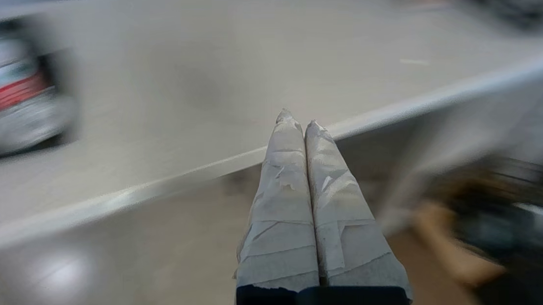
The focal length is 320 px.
The range from the camera to the red-and-white label at column 5, row 95 is 43 centimeters.
Comparing pixel column 163, row 93 with pixel column 72, row 210, the object at greater depth is pixel column 163, row 93.
The 3D distance between pixel column 76, row 53 and the red-and-white label at column 5, row 95 comes to 24 centimeters.
In terms of distance to the camera, between pixel column 404, row 0 and pixel column 28, row 83 the larger belongs to pixel column 404, row 0.
Of pixel column 290, row 89 and pixel column 528, row 3, the one nearer the lens is pixel column 290, row 89.
